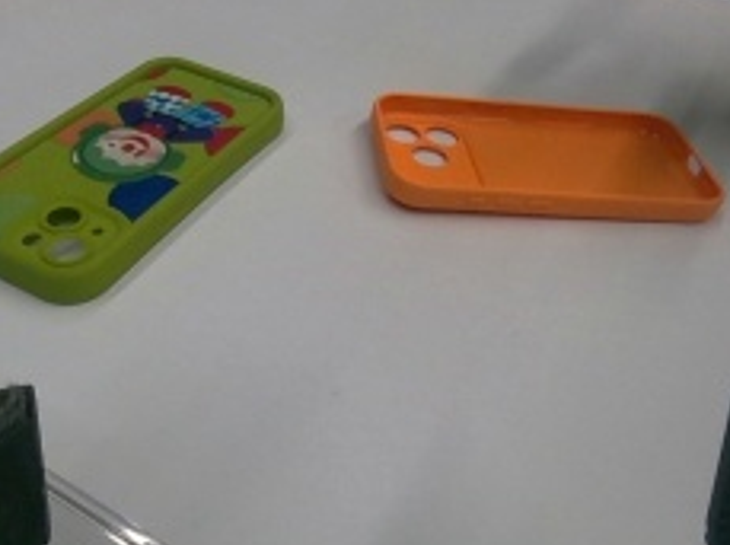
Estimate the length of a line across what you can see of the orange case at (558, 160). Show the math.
Physical span ≈ 15.7 cm
Edges: (374, 148), (708, 171)
Apparent span = √((708 - 374)² + (171 - 148)²) = 335 px
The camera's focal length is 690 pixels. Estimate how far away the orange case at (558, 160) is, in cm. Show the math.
Depth = focal length × physical span / apparent span = 690 × 15.7 / 335 = 32.3 cm
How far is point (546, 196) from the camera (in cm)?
29.3
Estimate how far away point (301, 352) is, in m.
0.237
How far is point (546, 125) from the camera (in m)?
0.341
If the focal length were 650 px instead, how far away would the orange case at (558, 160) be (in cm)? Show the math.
Depth = focal length × physical span / apparent span = 650 × 15.7 / 335 = 30.5 cm
